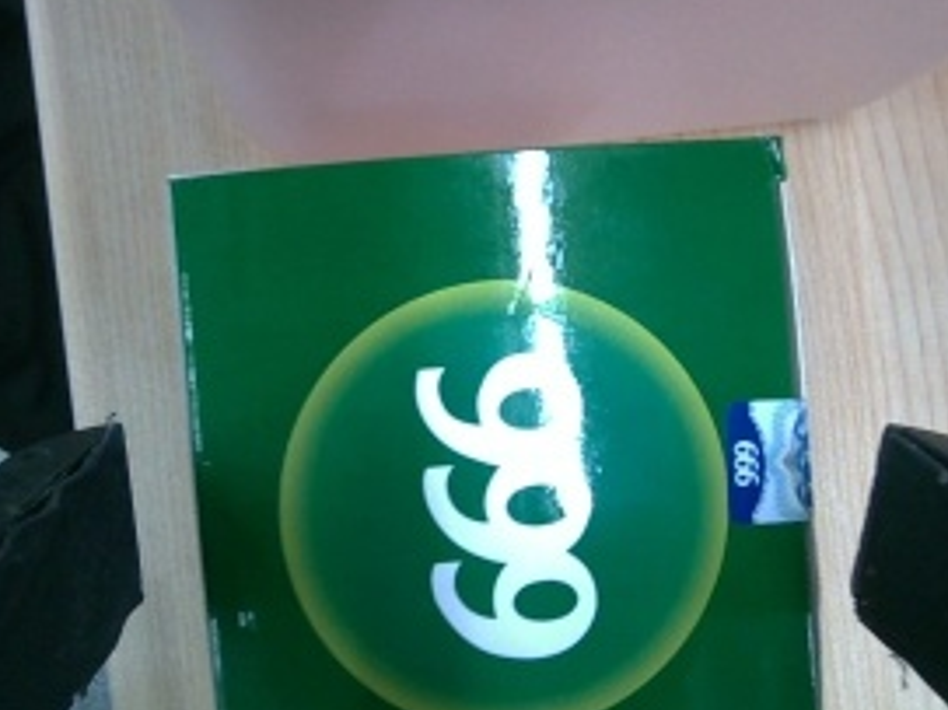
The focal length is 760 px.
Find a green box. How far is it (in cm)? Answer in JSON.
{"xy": [501, 477], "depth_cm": 9.1}
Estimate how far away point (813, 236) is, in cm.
17.1
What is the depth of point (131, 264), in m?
0.16
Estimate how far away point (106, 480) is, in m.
0.08
